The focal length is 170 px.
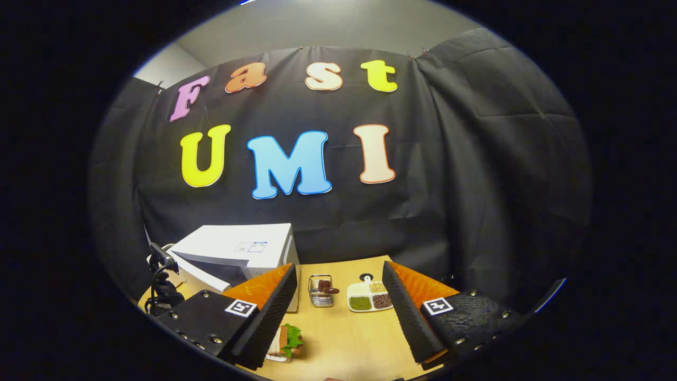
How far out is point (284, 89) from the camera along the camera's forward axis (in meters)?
0.611

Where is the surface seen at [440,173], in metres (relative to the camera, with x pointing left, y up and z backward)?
(-0.483, 0.110, -0.700)

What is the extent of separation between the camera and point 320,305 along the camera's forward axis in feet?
1.351

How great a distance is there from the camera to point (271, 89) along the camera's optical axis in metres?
0.596

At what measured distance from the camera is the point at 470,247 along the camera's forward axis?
55.1 centimetres

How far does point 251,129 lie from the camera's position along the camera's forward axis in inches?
24.03

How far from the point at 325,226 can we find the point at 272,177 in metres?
0.330

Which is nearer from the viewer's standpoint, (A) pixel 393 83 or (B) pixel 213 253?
(B) pixel 213 253

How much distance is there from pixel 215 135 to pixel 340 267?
86.3 cm

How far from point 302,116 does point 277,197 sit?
1.357 feet

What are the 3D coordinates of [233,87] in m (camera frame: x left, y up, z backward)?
(0.521, 0.592, -0.540)

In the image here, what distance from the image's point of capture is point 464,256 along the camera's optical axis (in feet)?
1.888

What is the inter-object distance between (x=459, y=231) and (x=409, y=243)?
266 mm

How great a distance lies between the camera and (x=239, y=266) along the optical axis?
348 millimetres

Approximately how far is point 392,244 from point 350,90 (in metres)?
0.874

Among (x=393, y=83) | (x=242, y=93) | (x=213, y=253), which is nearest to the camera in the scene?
(x=213, y=253)

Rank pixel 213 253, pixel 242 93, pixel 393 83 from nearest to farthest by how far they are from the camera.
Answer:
1. pixel 213 253
2. pixel 242 93
3. pixel 393 83

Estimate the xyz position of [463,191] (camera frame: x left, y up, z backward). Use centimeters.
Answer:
(-53.7, 1.4, -59.5)

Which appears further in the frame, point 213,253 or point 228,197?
point 228,197

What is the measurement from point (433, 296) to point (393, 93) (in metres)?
0.953

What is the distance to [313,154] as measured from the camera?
68.4cm

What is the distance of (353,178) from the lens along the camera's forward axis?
2.379 ft
